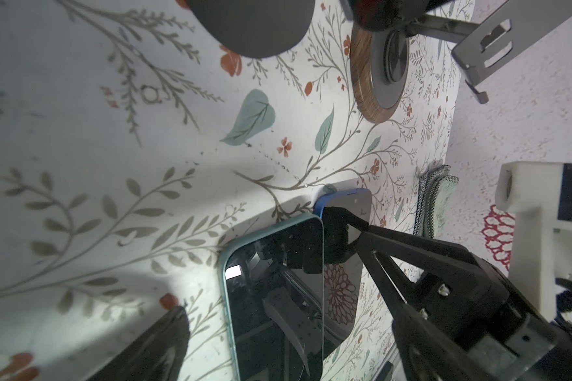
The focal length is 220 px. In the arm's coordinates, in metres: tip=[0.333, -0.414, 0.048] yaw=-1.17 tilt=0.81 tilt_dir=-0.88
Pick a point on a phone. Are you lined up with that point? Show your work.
Phone: at (272, 262)
Spot straight below the gripper: (259, 285)
Gap right in the picture ≈ 0.009 m
Gap up in the picture ≈ 0.008 m
Picture right, in the arm's axes = (cos(yaw), sin(yaw)) = (cos(-1.17), sin(-1.17)) = (0.390, -0.921)
Picture up, in the arm's axes = (-sin(yaw), cos(yaw)) = (0.921, 0.390)
Move = gap right × picture right + gap up × picture up = 0.009 × (0.390, -0.921) + 0.008 × (0.921, 0.390) = (0.011, -0.005) m
Target = tip + move = (0.333, -0.414) + (0.011, -0.005) = (0.344, -0.419) m
Length of the move = √(0.011² + (-0.005)²) = 0.012 m
Lined up (within 0.02 m)? 0.012 < 0.02, so yes
